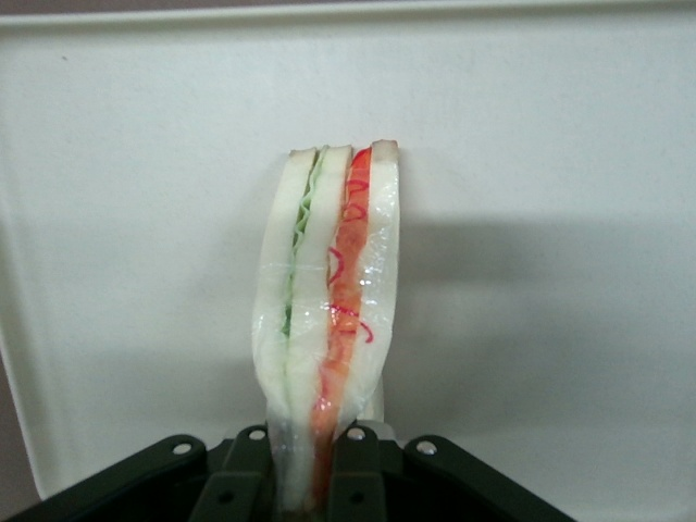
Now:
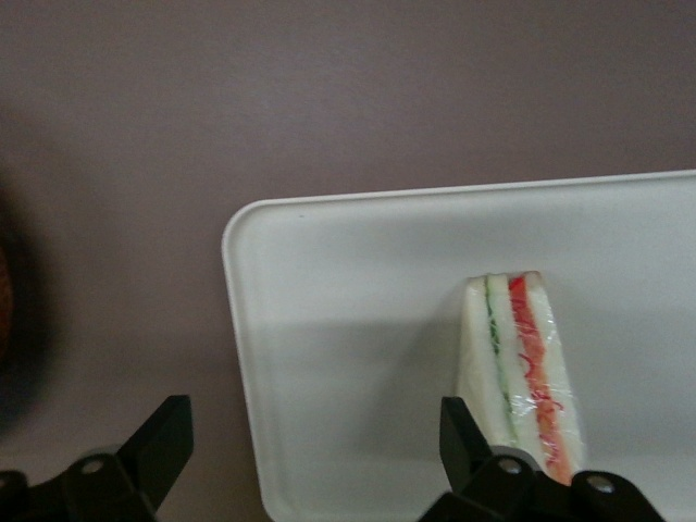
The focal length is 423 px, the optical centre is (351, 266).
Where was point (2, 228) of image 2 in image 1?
out of view
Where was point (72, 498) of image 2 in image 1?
on the gripper
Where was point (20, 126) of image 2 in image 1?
out of view
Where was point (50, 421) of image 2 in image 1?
out of view
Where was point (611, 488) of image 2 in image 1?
on the gripper
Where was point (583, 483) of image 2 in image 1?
on the gripper
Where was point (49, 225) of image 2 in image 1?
out of view
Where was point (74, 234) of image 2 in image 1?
out of view
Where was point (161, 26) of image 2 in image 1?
out of view
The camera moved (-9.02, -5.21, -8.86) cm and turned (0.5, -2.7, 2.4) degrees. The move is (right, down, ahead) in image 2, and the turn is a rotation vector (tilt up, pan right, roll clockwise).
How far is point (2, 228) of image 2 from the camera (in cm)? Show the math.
Match in image 1: out of view, so can't triangulate
Depth by eye ≈ 30.0 cm
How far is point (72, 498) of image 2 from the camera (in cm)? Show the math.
Match in image 1: it moves with the camera, so can't triangulate
Depth by eye ≈ 9.3 cm
